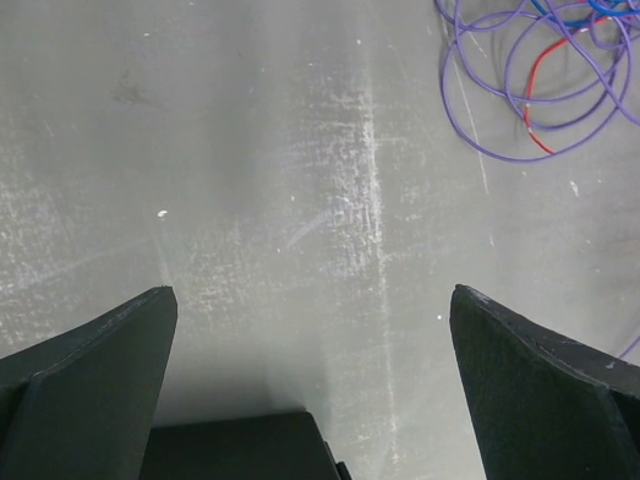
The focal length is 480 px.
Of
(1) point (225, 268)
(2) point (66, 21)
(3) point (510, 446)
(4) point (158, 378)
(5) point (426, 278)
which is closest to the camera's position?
(3) point (510, 446)

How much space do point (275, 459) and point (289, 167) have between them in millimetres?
144

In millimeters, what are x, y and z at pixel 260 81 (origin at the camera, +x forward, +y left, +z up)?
(219, 28, 73)

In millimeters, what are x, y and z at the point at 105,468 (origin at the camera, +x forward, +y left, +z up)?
(101, 46, -49)

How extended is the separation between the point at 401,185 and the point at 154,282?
136mm

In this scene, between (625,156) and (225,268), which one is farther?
(625,156)

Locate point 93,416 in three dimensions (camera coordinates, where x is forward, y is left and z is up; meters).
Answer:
(0.095, 0.046, -0.036)

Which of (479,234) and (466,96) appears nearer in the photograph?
(466,96)

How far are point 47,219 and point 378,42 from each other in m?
0.175

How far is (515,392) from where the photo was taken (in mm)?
101

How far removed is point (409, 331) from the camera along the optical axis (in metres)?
0.284

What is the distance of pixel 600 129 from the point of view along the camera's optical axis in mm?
280

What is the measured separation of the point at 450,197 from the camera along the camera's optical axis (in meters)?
0.266

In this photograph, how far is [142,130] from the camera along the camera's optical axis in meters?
0.211

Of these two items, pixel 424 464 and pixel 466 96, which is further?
pixel 424 464

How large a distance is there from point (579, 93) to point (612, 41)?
0.033m

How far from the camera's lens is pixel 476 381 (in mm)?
125

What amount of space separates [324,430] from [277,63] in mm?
209

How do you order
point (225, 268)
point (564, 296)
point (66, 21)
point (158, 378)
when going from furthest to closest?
point (564, 296) > point (225, 268) > point (66, 21) > point (158, 378)

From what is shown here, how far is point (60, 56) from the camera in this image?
0.634 ft

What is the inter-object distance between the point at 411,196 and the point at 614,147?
13.4cm

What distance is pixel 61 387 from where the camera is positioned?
8.3 centimetres

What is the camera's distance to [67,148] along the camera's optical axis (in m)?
0.204
